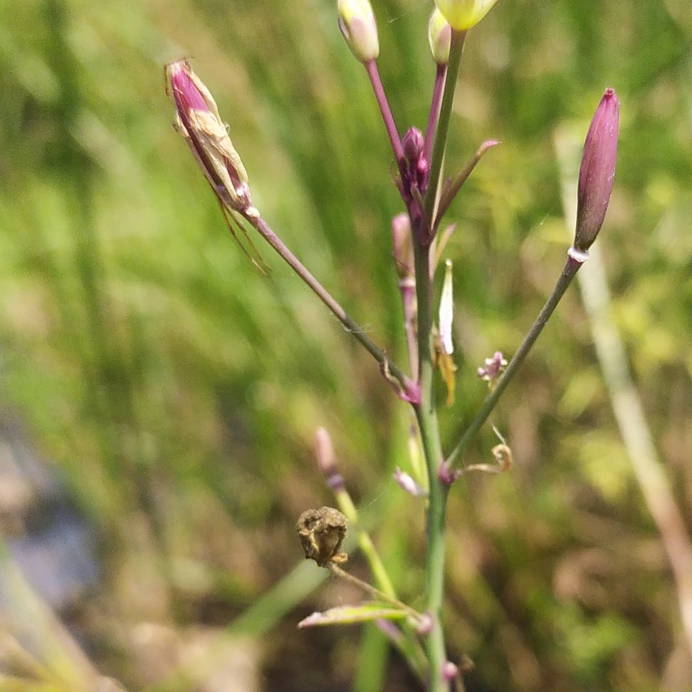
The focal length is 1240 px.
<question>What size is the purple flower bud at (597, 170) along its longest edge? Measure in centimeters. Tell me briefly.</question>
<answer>I'd put the purple flower bud at (597, 170) at 1.2 cm.</answer>
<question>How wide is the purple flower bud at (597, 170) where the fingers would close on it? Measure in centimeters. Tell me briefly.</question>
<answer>I'd estimate 0.3 cm.</answer>
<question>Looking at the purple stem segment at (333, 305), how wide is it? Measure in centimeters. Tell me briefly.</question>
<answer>Around 0.1 cm, I'd say.</answer>
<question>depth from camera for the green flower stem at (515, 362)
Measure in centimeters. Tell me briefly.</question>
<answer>9.1 cm.</answer>
